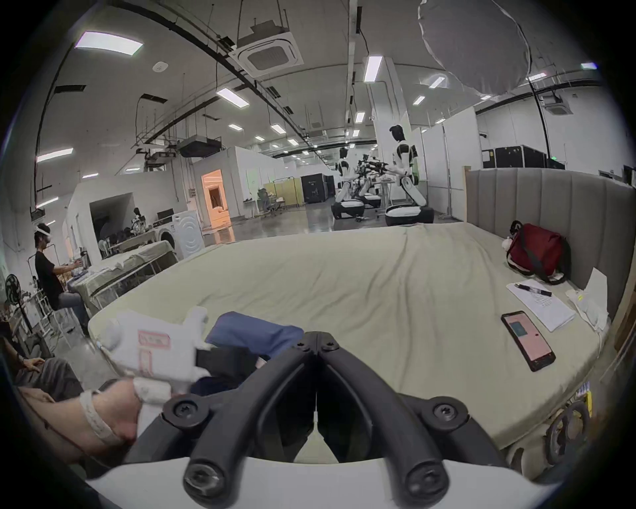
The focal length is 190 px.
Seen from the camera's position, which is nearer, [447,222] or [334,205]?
[447,222]

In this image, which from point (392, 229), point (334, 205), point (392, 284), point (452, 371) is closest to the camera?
point (452, 371)

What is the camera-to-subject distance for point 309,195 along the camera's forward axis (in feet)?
26.064

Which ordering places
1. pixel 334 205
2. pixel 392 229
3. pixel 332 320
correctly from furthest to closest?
1. pixel 334 205
2. pixel 392 229
3. pixel 332 320

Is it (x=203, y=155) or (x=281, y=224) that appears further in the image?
(x=203, y=155)

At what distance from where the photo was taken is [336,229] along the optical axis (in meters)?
3.329

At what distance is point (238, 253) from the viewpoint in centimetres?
103.5

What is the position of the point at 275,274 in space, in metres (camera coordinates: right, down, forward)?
(-0.158, 0.073, 0.681)

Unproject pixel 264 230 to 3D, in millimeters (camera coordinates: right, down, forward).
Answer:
(-1275, -573, 4351)

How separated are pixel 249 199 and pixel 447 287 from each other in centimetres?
740.1

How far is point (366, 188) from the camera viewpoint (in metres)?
4.684

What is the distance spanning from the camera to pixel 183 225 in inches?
93.66

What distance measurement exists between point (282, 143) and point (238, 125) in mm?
2384

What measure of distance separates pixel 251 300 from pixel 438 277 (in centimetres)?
56.1

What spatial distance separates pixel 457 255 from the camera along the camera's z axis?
0.581m

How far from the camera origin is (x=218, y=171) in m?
6.551

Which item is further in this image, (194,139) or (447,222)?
(194,139)

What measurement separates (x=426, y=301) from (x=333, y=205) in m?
3.717

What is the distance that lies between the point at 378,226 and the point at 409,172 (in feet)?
3.603

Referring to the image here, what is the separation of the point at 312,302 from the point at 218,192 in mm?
8219

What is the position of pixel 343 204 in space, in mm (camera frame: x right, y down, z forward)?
(524, -1041, 3816)

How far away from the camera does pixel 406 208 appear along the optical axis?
7.819ft

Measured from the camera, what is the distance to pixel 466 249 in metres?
0.614
